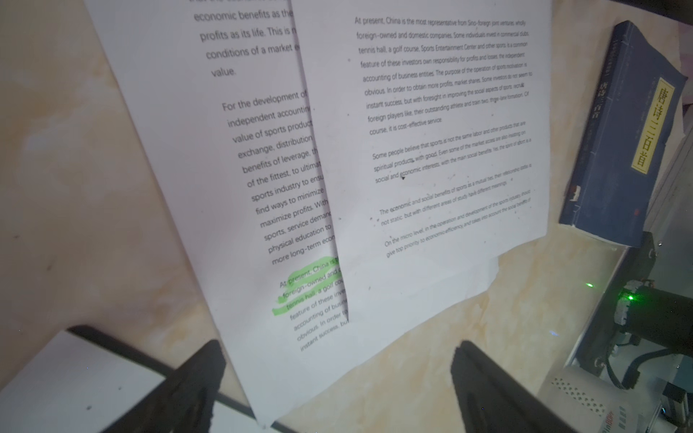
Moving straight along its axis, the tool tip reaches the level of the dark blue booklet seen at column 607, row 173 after 7 inches.
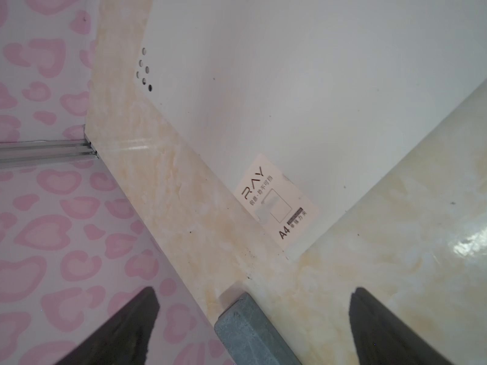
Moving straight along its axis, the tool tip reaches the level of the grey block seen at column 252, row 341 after 3 inches.
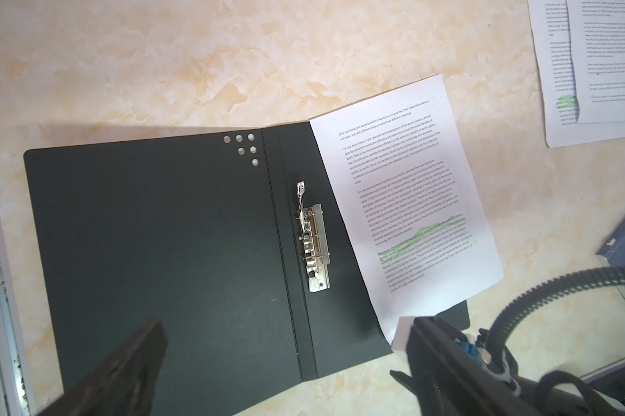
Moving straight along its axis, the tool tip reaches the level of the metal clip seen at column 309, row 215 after 9 inches.
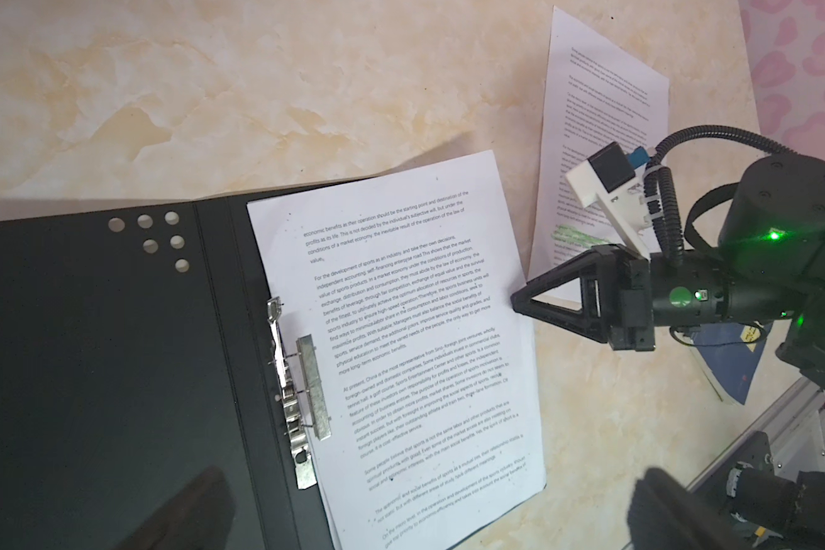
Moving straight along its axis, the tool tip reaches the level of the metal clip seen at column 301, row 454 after 6 inches.
